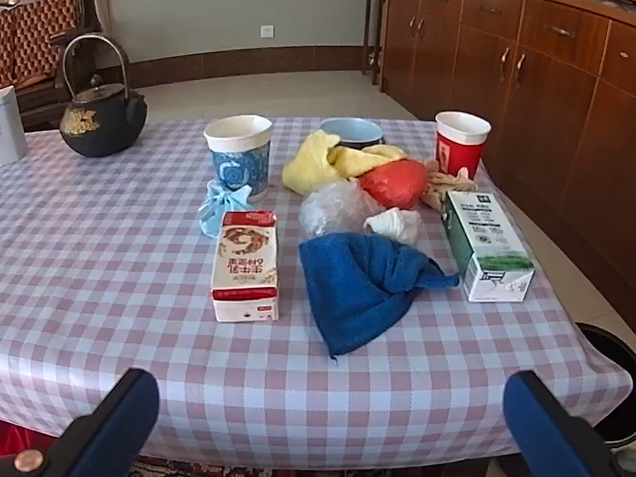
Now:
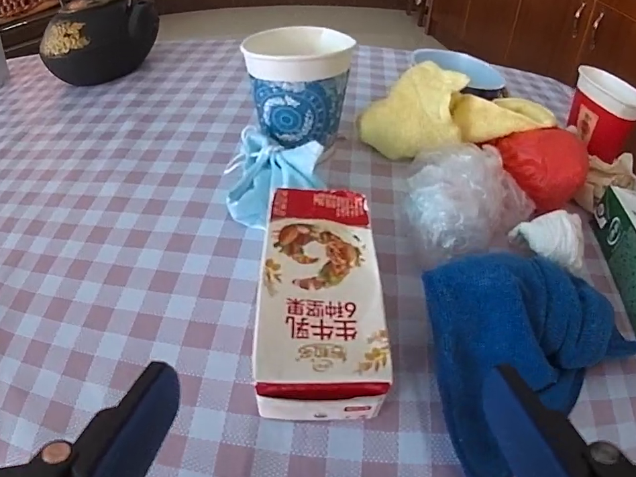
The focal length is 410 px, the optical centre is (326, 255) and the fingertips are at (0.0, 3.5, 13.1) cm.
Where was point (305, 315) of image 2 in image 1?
[237, 264]
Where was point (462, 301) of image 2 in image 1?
[317, 254]
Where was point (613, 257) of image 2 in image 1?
[451, 237]
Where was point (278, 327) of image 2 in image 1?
[223, 269]
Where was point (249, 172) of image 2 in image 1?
[212, 206]
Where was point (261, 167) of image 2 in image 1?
[219, 203]
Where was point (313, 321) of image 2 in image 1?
[241, 266]
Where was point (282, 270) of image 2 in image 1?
[227, 247]
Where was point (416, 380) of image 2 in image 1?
[302, 304]
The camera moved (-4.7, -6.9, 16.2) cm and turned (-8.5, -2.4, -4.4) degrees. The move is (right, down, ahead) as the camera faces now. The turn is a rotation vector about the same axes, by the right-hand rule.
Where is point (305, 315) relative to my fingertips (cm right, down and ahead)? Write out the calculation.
Same point in image 1: (237, 264)
Lens distortion: small
Without the rotation = (237, 264) rotated by (8.5, 2.4, 4.4) degrees = (256, 197)
Parallax in y = 197 - 315 = -118 px
Pixels from centre = 197 - 255 = -58 px
Depth = (focal length * move down - pixels from centre * move ahead) / parallax = (410 * (-6.9) - (-58) * 16.2) / (-118) = (-2829 - (-939.6)) / (-118) = -1889.4 / (-118) = 16.0 cm
Right of the camera = (x - centre x) * depth / focal length = (305 - 326) * 16.0 / 410 = -0.8 cm
Down from the camera = (y - centre y) * depth / focal length = (315 - 255) * 16.0 / 410 = 2.3 cm
From the fingertips = (right, down, depth) - fingertips = (-0.8, 2.3, 16.0) - (0.0, 3.5, 13.1) = (-0.8, -1.2, 2.9) cm
Would closing now pinch that exact spot? no
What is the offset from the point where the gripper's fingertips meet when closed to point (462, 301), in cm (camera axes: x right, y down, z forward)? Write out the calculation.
Same point in image 1: (317, 254)
Lens distortion: small
Without the rotation = (317, 254) rotated by (8.5, 2.4, 4.4) degrees = (337, 193)
Parallax in x = 337 - 462 = -125 px
Pixels from centre = 337 - 326 = 11 px
Depth = (focal length * move right - pixels from centre * move ahead) / parallax = (410 * (-4.7) - 11 * 16.2) / (-125) = (-1927 - 178.2) / (-125) = -2105.2 / (-125) = 16.8 cm
Right of the camera ≈ 5.9 cm
Down from the camera ≈ 2.0 cm
From the fingertips = (right, down, depth) - fingertips = (5.9, 2.0, 16.8) - (0.0, 3.5, 13.1) = (5.9, -1.5, 3.7) cm
Would closing now pinch that exact spot? no
